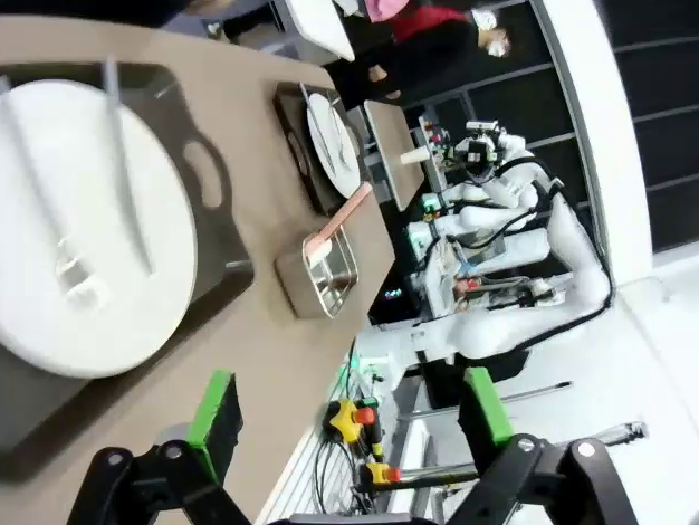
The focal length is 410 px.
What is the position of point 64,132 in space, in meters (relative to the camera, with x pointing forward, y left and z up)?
(0.269, 0.239, 0.110)

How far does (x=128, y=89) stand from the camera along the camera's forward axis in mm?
363

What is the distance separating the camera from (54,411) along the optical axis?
0.229 metres

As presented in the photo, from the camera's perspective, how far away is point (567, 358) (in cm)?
348.3

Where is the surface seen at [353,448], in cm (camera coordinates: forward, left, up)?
(94.4, -1.1, -46.5)

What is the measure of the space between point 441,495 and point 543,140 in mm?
4207

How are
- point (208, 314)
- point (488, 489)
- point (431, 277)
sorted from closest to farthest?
1. point (488, 489)
2. point (208, 314)
3. point (431, 277)

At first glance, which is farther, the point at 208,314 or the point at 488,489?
the point at 208,314

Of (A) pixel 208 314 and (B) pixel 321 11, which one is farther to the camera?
(B) pixel 321 11

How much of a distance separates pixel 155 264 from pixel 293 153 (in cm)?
43.3

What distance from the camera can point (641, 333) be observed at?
127.01 inches

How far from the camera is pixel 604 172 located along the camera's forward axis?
393.6 centimetres

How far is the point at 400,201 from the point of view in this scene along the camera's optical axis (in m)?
2.056

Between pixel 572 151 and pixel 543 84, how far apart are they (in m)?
0.870

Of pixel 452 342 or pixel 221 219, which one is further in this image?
pixel 452 342

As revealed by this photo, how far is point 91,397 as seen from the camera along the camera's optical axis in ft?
0.867

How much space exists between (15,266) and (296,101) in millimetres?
678

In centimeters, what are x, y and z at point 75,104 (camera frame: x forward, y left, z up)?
(28.0, 24.0, 14.0)

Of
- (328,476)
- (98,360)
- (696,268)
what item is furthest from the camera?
(696,268)

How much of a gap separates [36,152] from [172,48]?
0.952ft

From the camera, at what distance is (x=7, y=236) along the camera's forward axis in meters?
0.213

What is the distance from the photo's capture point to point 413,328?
1104 millimetres

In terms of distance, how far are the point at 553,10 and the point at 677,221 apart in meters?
2.936
